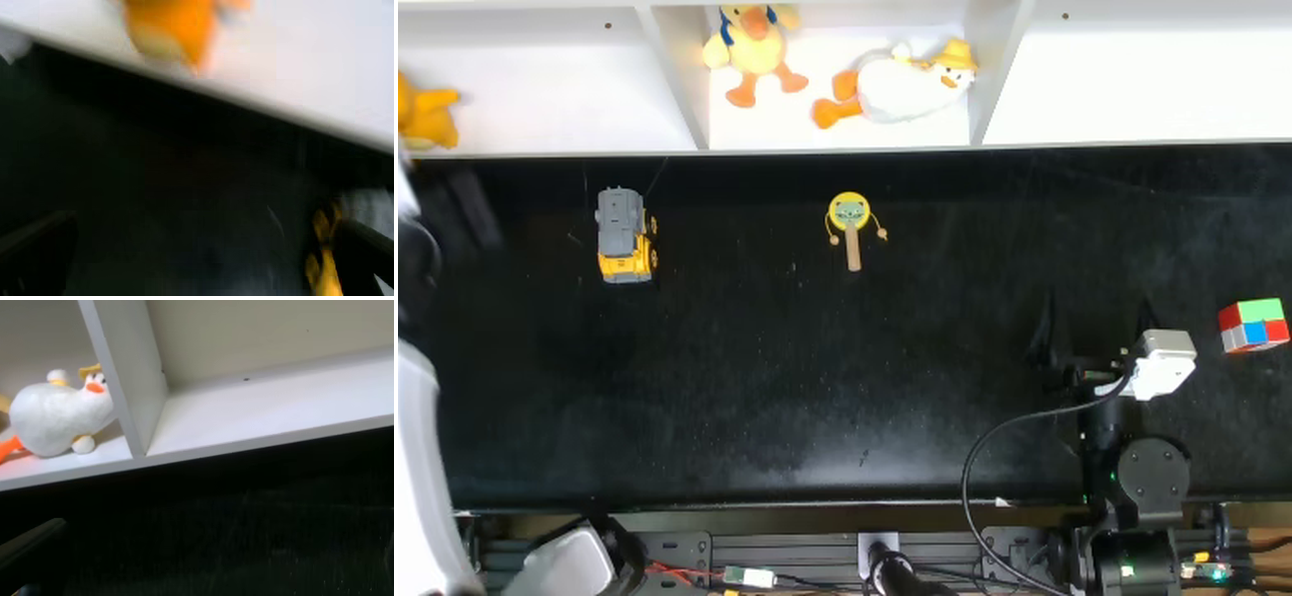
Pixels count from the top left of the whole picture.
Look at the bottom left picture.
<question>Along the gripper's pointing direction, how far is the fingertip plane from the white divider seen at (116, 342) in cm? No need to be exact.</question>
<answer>Approximately 22 cm</answer>
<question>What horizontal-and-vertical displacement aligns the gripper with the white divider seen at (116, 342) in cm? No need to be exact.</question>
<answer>11 cm to the left / 0 cm up</answer>
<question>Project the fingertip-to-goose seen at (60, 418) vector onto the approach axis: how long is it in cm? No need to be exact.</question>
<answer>Approximately 21 cm</answer>
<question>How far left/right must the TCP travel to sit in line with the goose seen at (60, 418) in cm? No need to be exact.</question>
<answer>17 cm to the left</answer>
